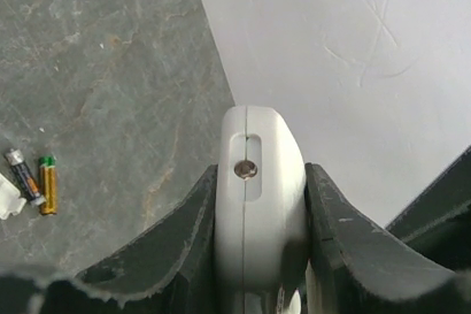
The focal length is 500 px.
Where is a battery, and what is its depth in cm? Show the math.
Location: (15, 158)
Endpoints: (10, 149), (38, 205)
Size in the image = sqrt((38 - 10)^2 + (205 - 149)^2) = 63 px
Physical size ≈ 4.3 cm
Depth = focal length * physical size / size in the image = 500 * 4.3 / 63 = 34.1 cm
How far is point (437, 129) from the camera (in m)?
0.74
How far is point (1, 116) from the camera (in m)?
0.34
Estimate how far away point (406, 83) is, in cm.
73.2
